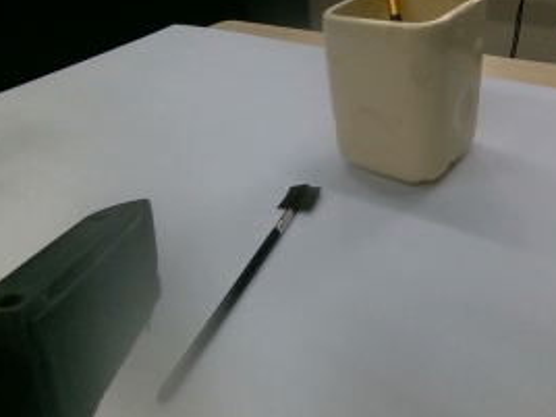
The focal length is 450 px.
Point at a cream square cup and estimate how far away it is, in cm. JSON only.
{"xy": [405, 65], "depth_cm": 25.0}
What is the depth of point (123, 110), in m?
0.464
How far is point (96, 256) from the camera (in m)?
0.071
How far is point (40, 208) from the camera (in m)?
0.338
